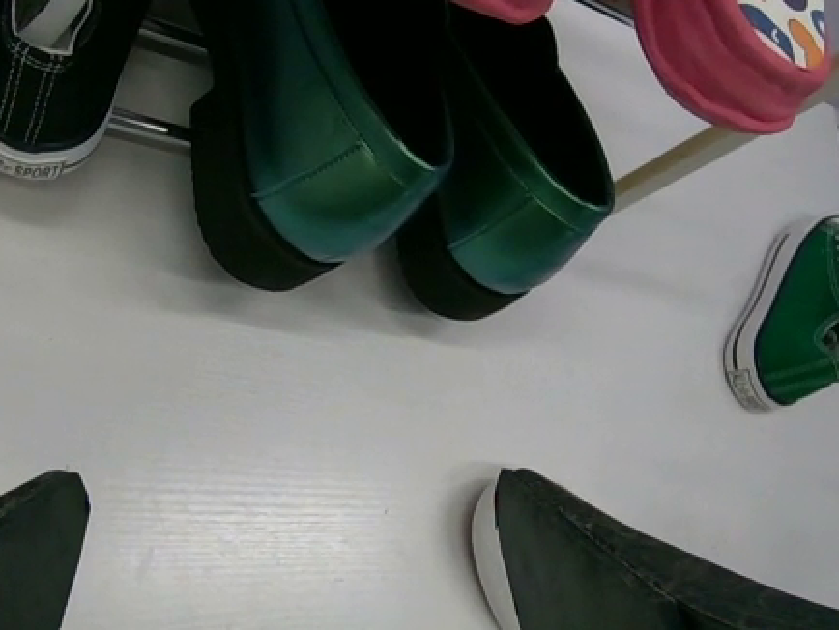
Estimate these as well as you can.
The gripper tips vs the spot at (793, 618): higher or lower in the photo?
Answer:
higher
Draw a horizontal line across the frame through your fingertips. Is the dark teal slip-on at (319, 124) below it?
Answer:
no
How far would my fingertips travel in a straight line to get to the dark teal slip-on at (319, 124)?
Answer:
approx. 19.3 centimeters
